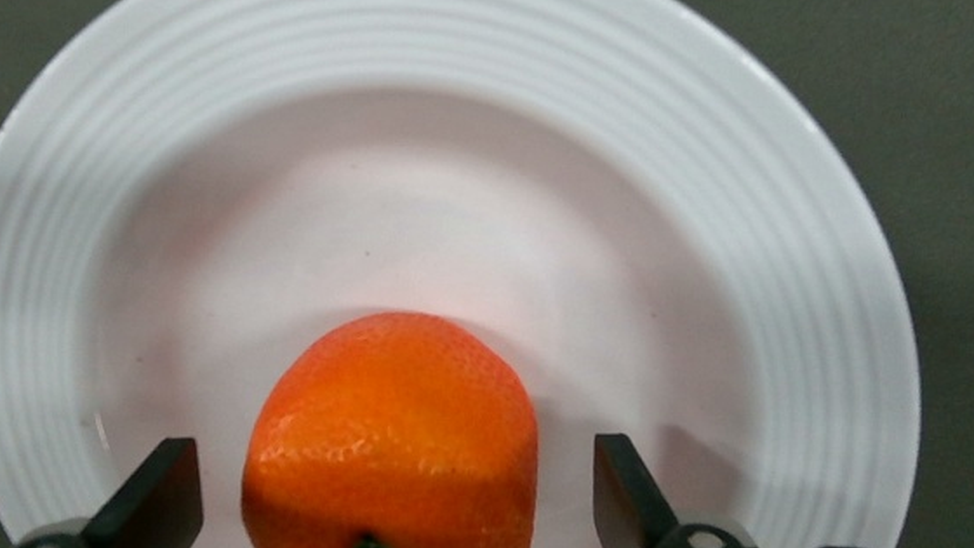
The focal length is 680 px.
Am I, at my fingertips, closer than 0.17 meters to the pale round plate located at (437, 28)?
yes

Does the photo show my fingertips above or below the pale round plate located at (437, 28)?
below

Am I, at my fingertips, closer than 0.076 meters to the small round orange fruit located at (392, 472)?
yes

